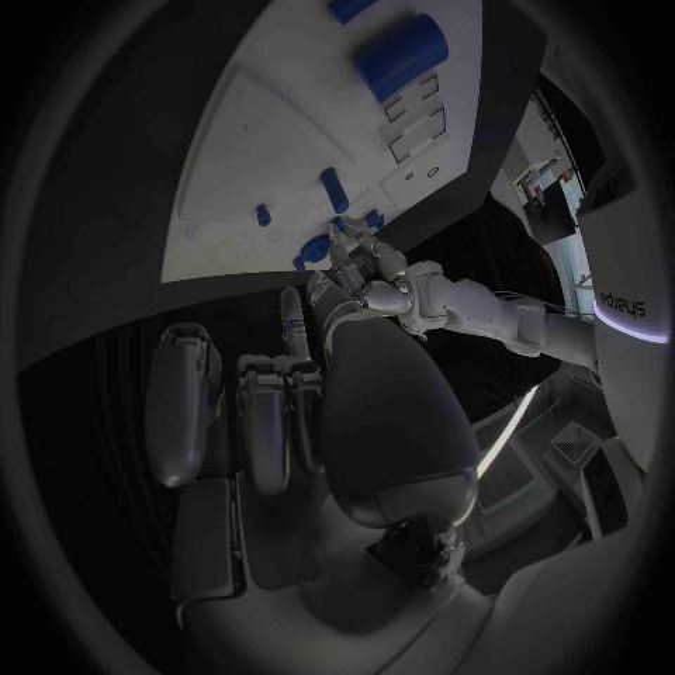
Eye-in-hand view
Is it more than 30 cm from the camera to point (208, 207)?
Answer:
no
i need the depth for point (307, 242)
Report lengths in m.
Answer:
0.296 m
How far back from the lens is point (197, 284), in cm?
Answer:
23.3 cm
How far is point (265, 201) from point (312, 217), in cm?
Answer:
9.1 cm
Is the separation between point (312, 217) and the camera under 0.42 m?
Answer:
yes
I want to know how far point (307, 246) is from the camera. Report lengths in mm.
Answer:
298 mm
